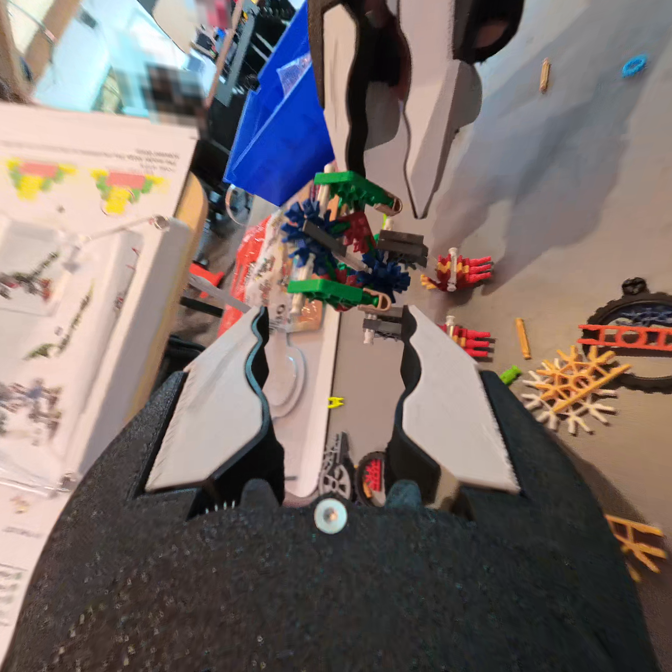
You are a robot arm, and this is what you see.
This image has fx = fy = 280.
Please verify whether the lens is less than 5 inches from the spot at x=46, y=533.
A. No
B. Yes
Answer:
A
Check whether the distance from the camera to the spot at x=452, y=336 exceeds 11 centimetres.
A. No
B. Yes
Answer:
B
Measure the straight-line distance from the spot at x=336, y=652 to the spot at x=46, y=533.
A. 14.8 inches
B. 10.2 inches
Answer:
B
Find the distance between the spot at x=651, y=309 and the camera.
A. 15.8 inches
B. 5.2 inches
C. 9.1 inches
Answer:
B
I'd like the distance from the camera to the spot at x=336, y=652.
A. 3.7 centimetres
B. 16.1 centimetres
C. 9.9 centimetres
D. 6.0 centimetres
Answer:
A
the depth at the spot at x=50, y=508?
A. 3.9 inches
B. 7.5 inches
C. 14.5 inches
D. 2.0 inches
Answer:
B
